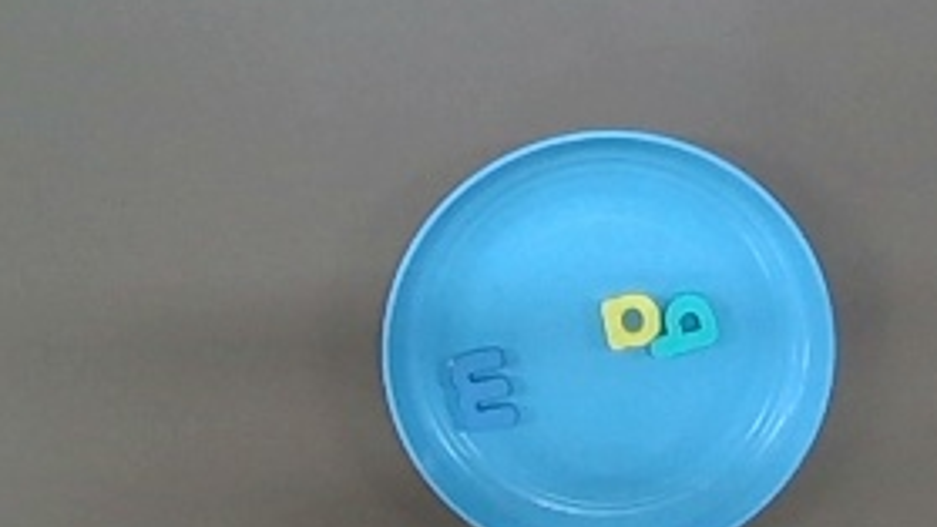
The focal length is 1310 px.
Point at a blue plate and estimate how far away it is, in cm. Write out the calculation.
Location: (606, 354)
Edge pixels: (384, 349), (834, 349)
Apparent span = 834 - 384 = 450 px
Actual span: about 19.7 cm
Distance from the camera = focal length * actual span / apparent span = 1310 * 19.7 / 450 = 57.3 cm
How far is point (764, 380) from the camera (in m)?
0.59
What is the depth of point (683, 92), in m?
0.57
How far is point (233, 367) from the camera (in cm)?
59.3
